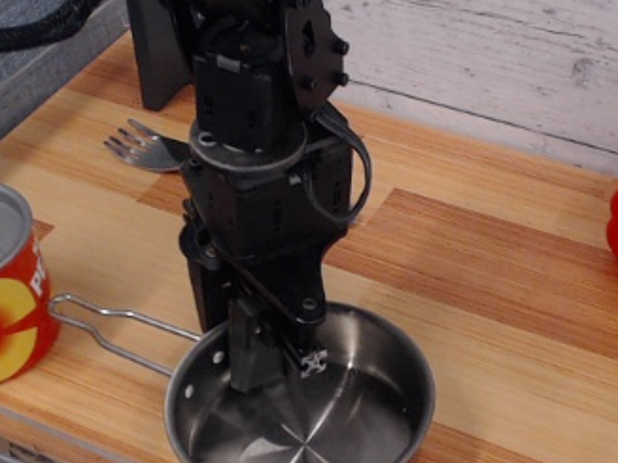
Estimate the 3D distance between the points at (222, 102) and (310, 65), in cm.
3.2
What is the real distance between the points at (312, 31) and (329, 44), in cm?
1.5
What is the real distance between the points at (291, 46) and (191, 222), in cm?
11.7
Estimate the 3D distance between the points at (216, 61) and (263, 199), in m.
0.054
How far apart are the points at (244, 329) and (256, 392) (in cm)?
3.4
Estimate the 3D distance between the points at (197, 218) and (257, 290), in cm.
4.5
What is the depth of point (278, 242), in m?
0.419
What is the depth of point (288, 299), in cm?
40.2
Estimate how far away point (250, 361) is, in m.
0.431
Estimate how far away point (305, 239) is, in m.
0.425
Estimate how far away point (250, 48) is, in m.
0.371
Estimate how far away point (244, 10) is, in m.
0.335
